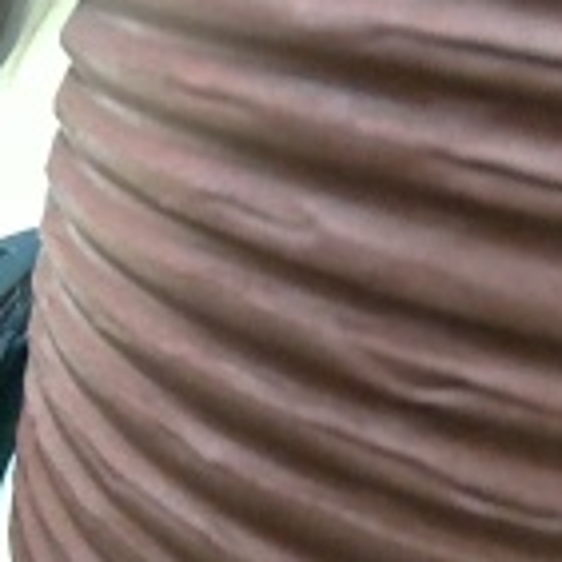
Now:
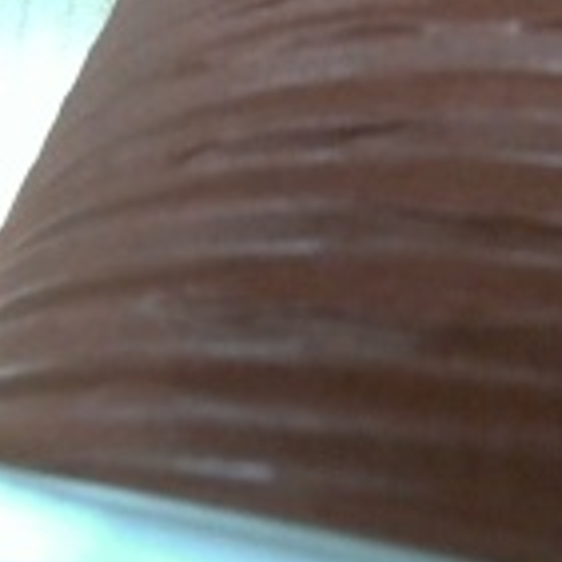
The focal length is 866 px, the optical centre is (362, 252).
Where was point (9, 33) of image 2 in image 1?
hidden
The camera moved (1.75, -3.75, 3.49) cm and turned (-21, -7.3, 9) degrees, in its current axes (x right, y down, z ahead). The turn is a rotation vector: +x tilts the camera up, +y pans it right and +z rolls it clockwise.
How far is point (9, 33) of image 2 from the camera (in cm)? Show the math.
Same point in image 1: hidden, so can't triangulate
Estimated depth ~ 16.2 cm
